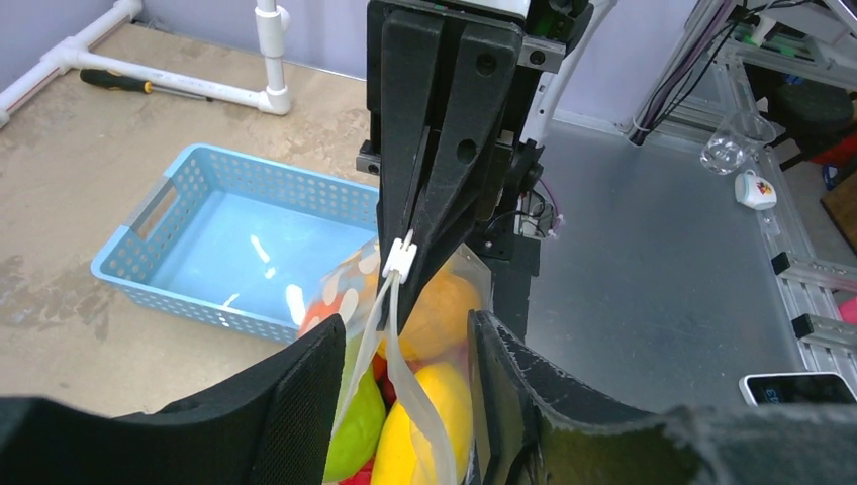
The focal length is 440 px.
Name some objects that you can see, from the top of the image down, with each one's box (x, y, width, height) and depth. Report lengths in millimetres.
1. white pipe frame: [0, 0, 291, 128], 601 mm
2. black stool: [747, 66, 108, 105], 1301 mm
3. black yellow screwdriver: [80, 69, 132, 32], 699 mm
4. clear glass cup: [700, 112, 76, 63], 793 mm
5. blue plastic basket: [91, 144, 287, 200], 577 mm
6. black smartphone: [740, 372, 117, 34], 563 mm

